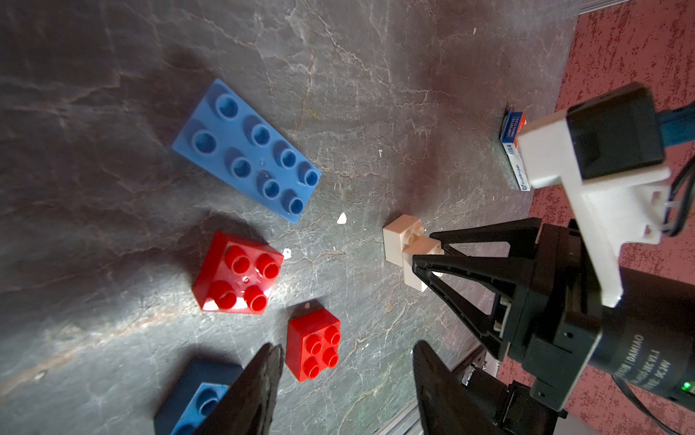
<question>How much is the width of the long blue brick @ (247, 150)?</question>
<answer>30 mm</answer>
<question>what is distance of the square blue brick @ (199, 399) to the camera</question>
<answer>115 mm</answer>
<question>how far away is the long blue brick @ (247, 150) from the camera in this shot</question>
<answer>109 mm</answer>
